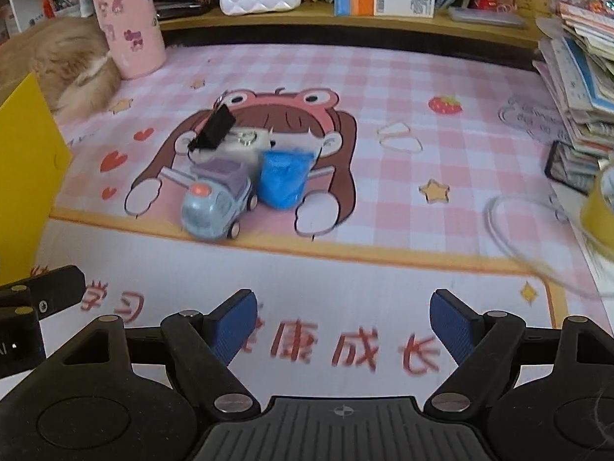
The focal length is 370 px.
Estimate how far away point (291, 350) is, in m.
0.21
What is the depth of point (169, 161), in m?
0.33
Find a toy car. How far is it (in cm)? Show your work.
Location: (221, 194)
Edge pixels: (210, 241), (230, 160)
Apparent span = √((230 − 210)² + (241 − 160)²) = 83 px
Real span ≈ 6.0 cm
Depth = focal length × real span / apparent span = 370 × 6.0 / 83 = 26.7 cm
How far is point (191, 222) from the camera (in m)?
0.24
